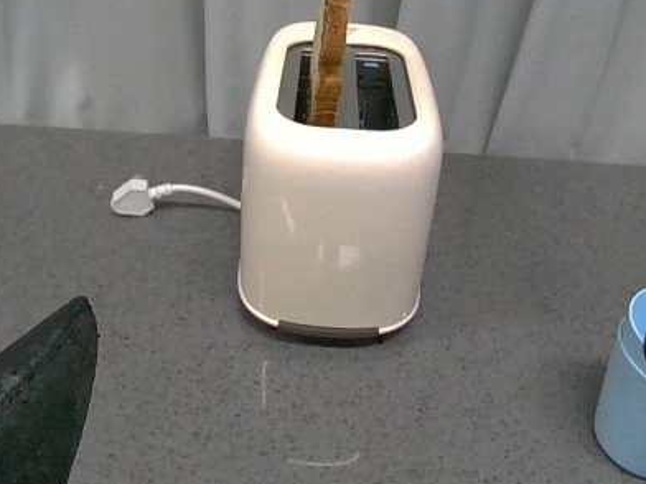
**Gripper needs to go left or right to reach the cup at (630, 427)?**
right

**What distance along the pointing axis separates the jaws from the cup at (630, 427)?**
18.8 cm

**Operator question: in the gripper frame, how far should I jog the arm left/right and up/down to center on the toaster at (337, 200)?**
0.9 cm right; 13.5 cm down

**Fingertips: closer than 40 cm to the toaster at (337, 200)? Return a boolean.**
true

